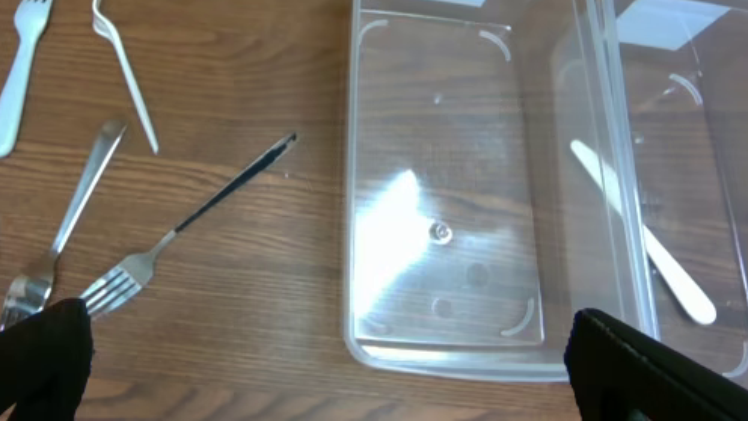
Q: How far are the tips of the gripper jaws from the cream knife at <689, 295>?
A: about 17.0in
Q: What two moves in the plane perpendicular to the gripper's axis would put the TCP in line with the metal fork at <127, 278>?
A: left by 5.8in / down by 6.5in
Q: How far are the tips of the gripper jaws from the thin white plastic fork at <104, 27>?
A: about 15.7in
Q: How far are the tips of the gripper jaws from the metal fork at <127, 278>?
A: about 11.8in
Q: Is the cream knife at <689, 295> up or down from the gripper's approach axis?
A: down
